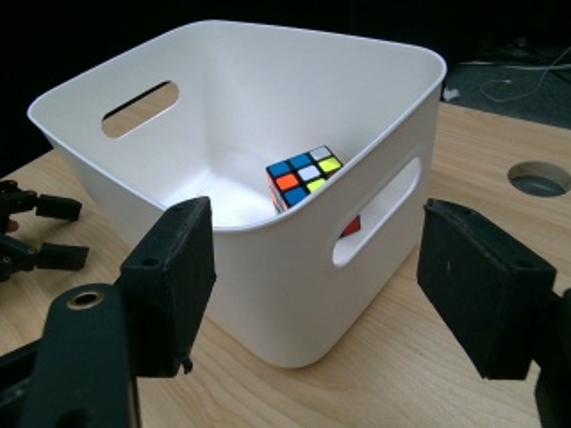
Quick one: depth of point (534,213)? In mm, please.
316
Looking at this photo, what's the depth of point (372,111)? In mm, please.
292
Point (157,277) is it farther from camera than point (397,170)?
no
Work out how far point (427,120) is from the camera's viewpoint. In mm, please.
213
Tell me how far into the scene point (348,238) sits, measured from the camera. In mm, please.
328
Next, the distance between point (348,238) and point (286,166). In mm, please.
80
Let me know the depth of point (286,166). In mm, please.
317
